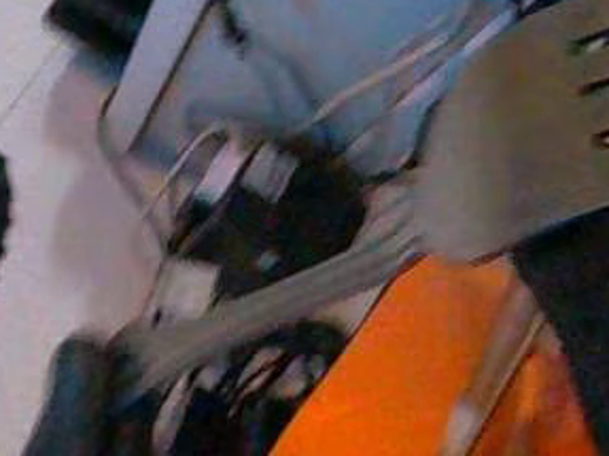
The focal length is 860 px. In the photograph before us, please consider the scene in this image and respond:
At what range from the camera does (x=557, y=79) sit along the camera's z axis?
9.4cm

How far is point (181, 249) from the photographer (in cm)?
72.1

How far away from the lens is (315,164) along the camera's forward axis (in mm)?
696

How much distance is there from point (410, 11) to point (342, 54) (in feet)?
0.268

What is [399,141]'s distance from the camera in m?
0.641

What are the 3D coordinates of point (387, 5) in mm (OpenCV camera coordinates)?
(52, -141, 529)

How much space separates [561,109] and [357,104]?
1.801 feet

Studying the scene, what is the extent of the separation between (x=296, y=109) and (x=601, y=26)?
1.951ft

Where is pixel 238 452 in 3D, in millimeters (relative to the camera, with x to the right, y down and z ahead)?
(-43, 141, 560)

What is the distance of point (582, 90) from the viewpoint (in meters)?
0.091

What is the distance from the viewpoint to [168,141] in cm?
83.9

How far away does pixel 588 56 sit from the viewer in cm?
9.2

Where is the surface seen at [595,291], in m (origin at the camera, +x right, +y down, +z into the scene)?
(0.026, 0.005, 0.081)

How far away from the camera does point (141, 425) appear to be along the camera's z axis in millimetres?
200

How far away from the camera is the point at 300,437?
0.410 m
